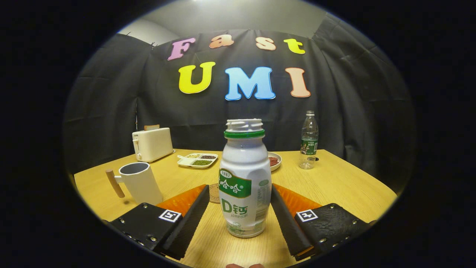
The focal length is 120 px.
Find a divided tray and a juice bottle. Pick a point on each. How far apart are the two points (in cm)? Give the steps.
Divided tray: at (197, 160), depth ~ 45.8 cm
Juice bottle: at (245, 178), depth ~ 9.5 cm
Difference in the image plane ~ 18.9 cm
Depth difference = 45.8 - 9.5 = 36.3 cm
Distance = sqrt(difference in the image plane**2 + depth difference**2) = sqrt(18.9**2 + 36.3**2) = 40.9 cm
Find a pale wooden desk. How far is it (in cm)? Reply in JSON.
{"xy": [334, 182], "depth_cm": 24.2}
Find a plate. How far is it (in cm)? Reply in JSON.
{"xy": [275, 161], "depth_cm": 42.8}
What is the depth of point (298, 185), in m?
0.27
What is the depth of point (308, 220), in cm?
5.6
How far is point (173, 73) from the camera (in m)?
0.79
